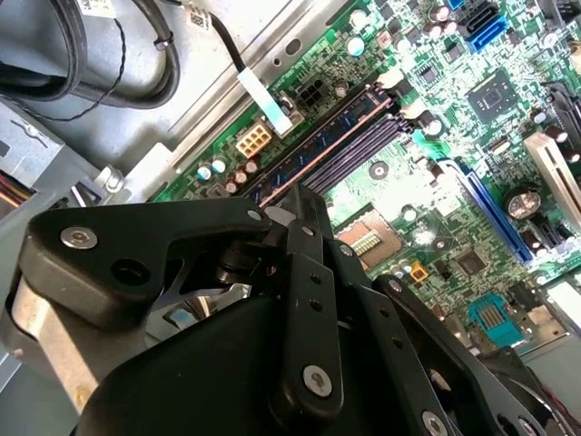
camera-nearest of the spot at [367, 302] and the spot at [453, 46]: the spot at [367, 302]
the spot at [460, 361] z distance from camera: 93 mm
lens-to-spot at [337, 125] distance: 183 mm
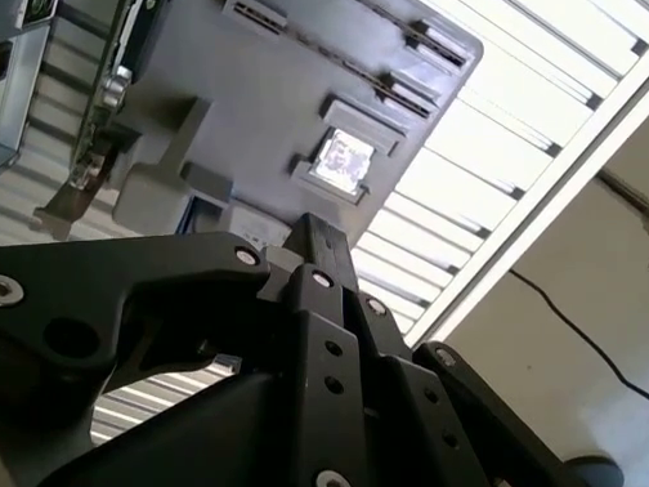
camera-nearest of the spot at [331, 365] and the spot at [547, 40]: the spot at [331, 365]
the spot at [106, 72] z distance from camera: 255 mm
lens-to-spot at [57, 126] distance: 344 mm
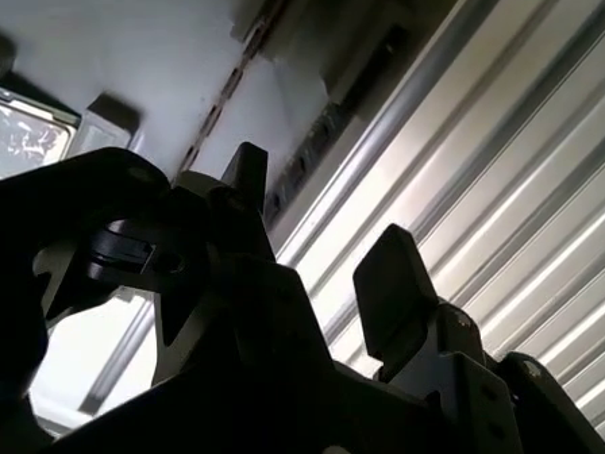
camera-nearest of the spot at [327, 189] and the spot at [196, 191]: the spot at [196, 191]
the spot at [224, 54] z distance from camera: 183 mm
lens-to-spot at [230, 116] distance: 194 mm
